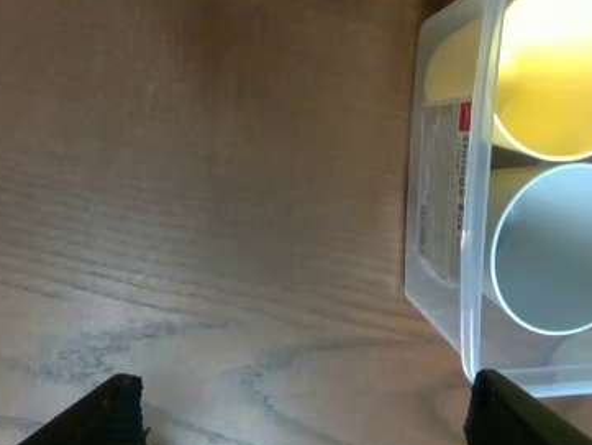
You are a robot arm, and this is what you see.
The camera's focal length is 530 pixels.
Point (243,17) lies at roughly 27.4cm from the camera.
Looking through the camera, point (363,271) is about 31.1cm away.
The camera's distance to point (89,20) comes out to 26.0cm.
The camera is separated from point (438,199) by 25.0cm.
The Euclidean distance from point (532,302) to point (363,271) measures 9.4cm.
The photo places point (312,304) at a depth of 30.8cm.
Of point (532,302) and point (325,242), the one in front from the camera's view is point (532,302).
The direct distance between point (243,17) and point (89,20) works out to 7.6cm.
